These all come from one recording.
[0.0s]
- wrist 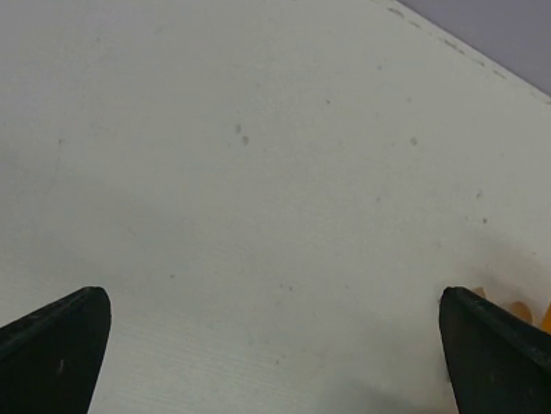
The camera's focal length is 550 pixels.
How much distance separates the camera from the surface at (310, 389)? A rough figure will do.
41 cm

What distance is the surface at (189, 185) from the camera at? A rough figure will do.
43 cm

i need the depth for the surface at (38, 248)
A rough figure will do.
37 cm

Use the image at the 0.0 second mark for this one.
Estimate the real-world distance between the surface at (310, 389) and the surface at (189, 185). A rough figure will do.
18 cm

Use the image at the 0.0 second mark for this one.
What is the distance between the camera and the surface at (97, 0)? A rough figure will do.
45 cm

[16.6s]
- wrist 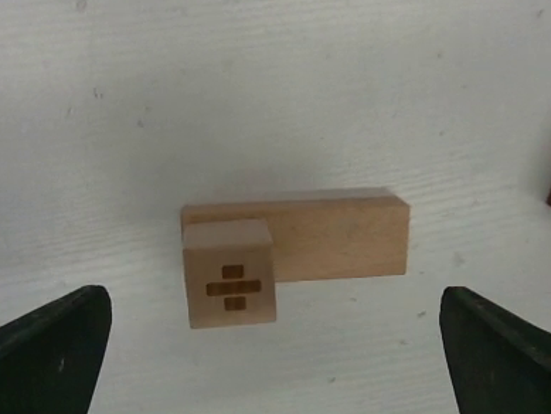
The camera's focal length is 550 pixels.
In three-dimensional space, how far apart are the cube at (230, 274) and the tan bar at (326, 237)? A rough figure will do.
5 cm

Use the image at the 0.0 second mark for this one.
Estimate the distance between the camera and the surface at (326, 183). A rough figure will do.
48 cm

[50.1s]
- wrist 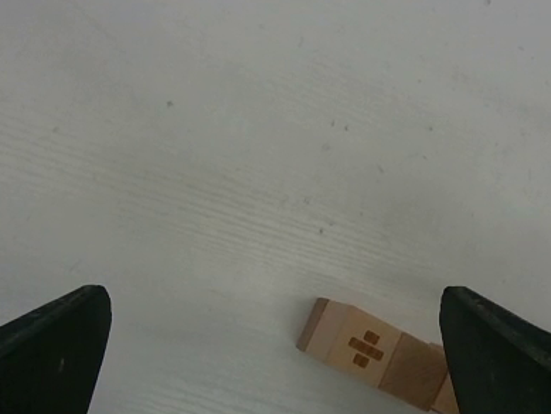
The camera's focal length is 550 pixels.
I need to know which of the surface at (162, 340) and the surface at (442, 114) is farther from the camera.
the surface at (442, 114)

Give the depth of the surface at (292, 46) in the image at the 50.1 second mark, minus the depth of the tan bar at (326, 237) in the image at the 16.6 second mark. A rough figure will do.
9 cm

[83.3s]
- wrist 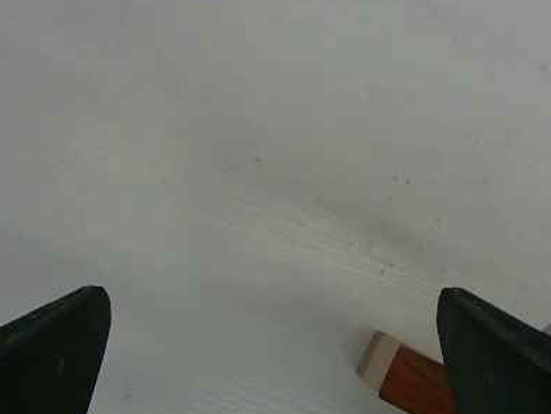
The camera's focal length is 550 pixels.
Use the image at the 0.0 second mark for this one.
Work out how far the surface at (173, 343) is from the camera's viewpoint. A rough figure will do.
38 cm

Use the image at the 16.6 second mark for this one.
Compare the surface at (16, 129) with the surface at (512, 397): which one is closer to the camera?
the surface at (512, 397)

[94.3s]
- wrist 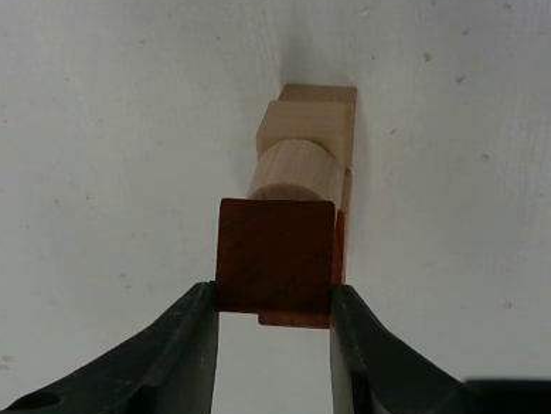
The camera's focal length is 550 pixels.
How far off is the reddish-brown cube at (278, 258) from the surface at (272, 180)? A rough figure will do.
3 cm

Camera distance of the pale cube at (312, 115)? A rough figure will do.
20 cm

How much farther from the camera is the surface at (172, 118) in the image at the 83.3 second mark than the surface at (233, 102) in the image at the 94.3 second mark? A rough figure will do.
9 cm

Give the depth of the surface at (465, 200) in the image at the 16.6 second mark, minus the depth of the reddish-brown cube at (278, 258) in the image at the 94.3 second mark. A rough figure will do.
9 cm

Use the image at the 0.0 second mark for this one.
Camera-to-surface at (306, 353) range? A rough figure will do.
42 cm

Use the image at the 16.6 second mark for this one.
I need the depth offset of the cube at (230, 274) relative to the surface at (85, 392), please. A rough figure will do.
5 cm

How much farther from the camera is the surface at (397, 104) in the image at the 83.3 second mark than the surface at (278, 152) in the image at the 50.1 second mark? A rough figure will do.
6 cm

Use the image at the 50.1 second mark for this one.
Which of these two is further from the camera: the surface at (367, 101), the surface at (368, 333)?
the surface at (367, 101)

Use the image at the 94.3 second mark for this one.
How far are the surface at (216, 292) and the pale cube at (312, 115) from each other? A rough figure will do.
8 cm

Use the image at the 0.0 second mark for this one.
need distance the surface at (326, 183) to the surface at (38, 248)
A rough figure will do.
24 cm

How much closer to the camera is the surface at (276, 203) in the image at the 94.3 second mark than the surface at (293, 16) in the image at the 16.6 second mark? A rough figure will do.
6 cm

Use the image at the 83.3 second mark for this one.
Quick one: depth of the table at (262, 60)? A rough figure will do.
34 cm

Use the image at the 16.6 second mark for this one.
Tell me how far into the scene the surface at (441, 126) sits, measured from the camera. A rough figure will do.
23 cm

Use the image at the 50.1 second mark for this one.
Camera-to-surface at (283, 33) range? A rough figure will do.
30 cm

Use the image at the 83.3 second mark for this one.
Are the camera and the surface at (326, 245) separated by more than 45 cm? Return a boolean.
false

